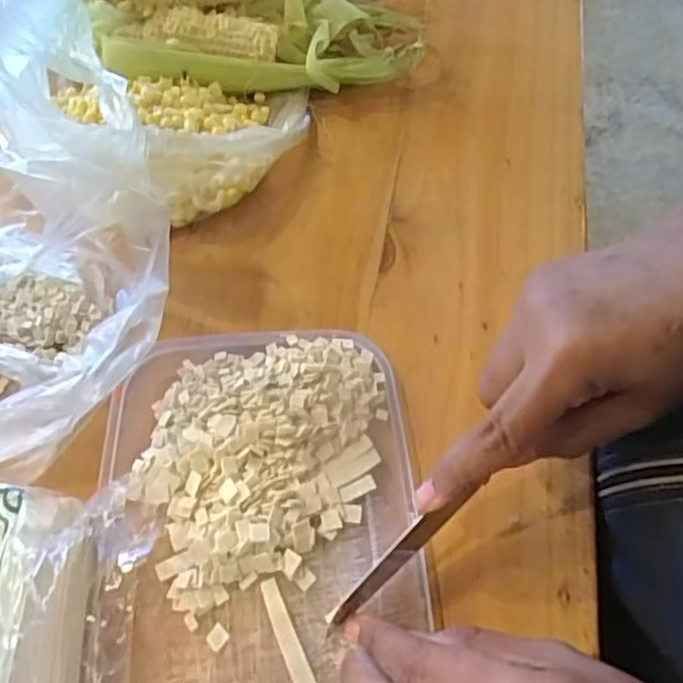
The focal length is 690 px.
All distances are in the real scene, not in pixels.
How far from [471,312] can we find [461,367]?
3.2 centimetres

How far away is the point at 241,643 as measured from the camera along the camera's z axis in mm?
284

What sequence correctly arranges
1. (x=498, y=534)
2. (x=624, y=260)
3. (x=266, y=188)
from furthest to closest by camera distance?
(x=266, y=188) > (x=498, y=534) > (x=624, y=260)

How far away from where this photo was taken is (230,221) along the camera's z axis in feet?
1.288

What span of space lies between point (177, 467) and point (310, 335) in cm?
9.1

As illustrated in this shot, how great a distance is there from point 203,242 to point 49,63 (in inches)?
4.88

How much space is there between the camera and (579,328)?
255 millimetres

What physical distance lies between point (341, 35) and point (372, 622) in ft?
1.157

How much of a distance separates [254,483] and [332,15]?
1.019 ft

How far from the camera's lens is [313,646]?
0.285m

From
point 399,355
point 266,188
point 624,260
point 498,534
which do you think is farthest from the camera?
point 266,188

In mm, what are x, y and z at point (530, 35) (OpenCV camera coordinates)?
(138, -224, 486)

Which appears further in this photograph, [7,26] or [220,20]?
[220,20]

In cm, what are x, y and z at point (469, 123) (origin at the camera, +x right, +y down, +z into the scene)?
(8.3, -14.3, 44.0)

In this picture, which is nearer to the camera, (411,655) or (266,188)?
(411,655)

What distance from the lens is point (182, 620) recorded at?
28.6cm

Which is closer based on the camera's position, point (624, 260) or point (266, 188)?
point (624, 260)

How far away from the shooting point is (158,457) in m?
0.313

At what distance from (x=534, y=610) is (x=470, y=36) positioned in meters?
0.377

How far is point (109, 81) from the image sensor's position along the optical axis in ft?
1.078

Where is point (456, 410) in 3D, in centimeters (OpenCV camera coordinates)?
(5.5, 3.2, 34.6)

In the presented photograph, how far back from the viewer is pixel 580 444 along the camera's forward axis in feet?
0.921

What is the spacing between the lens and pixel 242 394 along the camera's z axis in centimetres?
32.4
